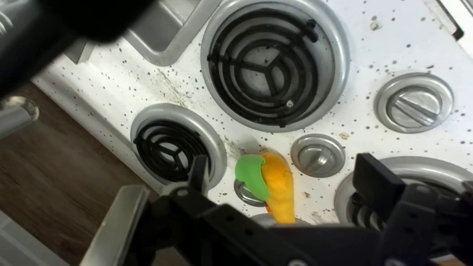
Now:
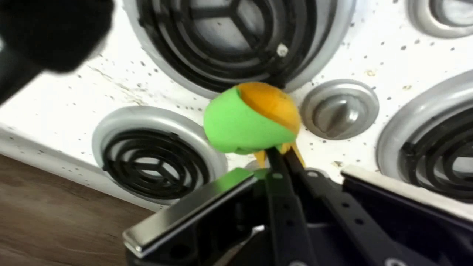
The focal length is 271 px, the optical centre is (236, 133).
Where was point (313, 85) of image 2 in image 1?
[304, 132]
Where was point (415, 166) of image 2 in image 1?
[358, 211]
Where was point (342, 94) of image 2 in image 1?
[320, 144]
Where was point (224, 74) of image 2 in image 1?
[248, 106]
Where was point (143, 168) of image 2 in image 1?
[163, 151]
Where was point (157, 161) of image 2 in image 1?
[176, 149]
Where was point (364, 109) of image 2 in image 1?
[333, 159]
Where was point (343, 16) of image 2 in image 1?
[333, 96]
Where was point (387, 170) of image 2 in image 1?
[339, 209]
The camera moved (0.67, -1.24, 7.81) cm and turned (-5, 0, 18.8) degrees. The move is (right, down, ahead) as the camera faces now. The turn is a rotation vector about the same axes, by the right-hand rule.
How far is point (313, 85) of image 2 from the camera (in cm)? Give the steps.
Match in image 1: (304, 132)
Lens distortion: small
Corrected for the turn = (304, 132) rotated by (5, 0, -18.8) degrees = (297, 87)
Parallax in x = 297 - 313 = -16 px
Pixels from centre = 297 - 236 = 61 px
Depth = (focal length × move right - pixels from centre × move ahead) / parallax = (271 × 0.67 - 61 × 7.81) / (-16) = (181.57 - 476.41) / (-16) = -294.84 / (-16) = 18.4 cm
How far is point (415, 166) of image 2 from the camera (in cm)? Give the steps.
Match in image 1: (358, 211)
Lens distortion: small
Corrected for the turn = (358, 211) rotated by (5, 0, -18.8) degrees = (371, 144)
Parallax in x = 371 - 415 = -44 px
Pixels from centre = 371 - 236 = 135 px
Depth = (focal length × move right - pixels from centre × move ahead) / parallax = (271 × 0.67 - 135 × 7.81) / (-44) = (181.57 - 1054.35) / (-44) = -872.78 / (-44) = 19.8 cm
